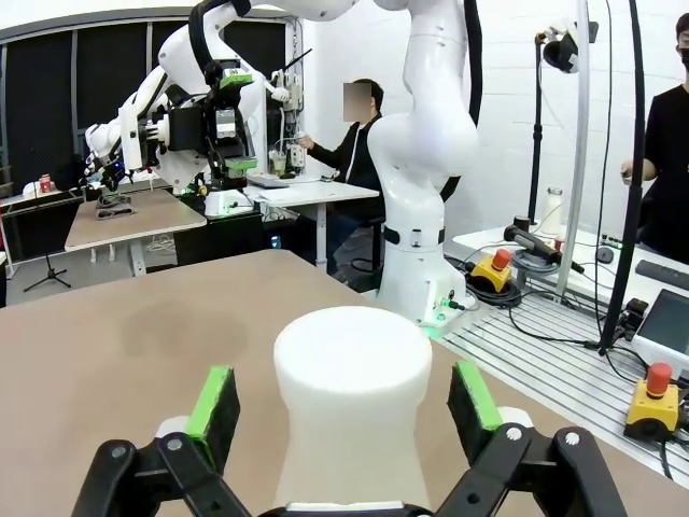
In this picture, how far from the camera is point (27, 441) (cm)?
24.7 centimeters.
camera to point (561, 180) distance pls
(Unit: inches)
89.2 inches.
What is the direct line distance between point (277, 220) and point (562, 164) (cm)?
188.8 centimeters.
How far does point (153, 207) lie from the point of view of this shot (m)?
1.780 meters.
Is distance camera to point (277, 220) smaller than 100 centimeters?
No.
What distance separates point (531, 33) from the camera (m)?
2.134 meters.
